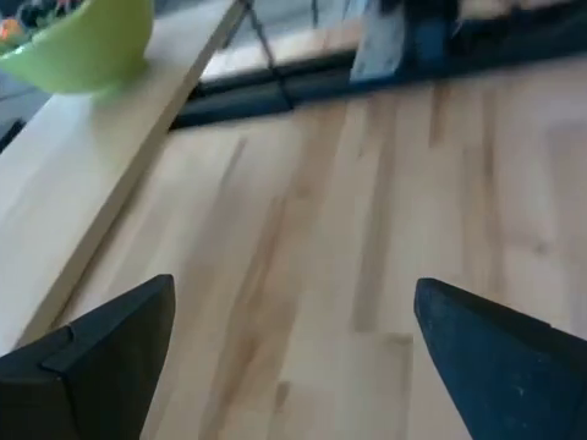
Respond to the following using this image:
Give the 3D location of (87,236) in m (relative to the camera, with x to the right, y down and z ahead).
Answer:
(-0.122, 0.010, 0.224)

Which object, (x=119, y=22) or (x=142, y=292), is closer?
(x=142, y=292)

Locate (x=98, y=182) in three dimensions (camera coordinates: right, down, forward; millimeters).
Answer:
(-130, -25, 254)

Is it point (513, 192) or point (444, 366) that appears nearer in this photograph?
point (444, 366)

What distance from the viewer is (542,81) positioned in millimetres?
373

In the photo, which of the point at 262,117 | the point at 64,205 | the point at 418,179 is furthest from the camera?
the point at 262,117

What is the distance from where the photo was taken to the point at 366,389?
26.1cm

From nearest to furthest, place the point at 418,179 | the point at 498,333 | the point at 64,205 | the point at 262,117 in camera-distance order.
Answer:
the point at 498,333 < the point at 64,205 < the point at 418,179 < the point at 262,117

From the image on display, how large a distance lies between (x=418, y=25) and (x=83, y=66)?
0.306 meters

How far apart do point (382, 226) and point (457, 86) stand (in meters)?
0.179

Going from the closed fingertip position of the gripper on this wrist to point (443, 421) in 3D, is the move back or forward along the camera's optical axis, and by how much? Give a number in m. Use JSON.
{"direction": "forward", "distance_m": 0.127}

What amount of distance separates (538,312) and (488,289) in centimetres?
3.1

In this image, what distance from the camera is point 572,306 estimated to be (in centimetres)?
25.3

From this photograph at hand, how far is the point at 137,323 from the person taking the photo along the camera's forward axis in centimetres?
7.9

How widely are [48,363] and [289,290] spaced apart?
0.903ft

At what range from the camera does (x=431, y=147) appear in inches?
14.55

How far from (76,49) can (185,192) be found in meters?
0.208

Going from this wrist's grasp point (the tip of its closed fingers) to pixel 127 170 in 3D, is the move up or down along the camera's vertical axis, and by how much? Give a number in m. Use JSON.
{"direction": "up", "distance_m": 0.053}

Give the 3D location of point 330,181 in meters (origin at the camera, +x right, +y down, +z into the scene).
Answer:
(0.035, -0.037, 0.387)

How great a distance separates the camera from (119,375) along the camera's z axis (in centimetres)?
7.2

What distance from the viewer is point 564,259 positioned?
0.889ft

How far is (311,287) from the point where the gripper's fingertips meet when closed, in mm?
216

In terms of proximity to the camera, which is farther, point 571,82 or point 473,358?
point 571,82

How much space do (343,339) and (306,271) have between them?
68 mm

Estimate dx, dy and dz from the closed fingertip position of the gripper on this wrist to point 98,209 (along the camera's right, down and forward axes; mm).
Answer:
(-121, -26, 124)

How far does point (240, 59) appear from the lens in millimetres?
576

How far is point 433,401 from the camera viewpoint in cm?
24.4
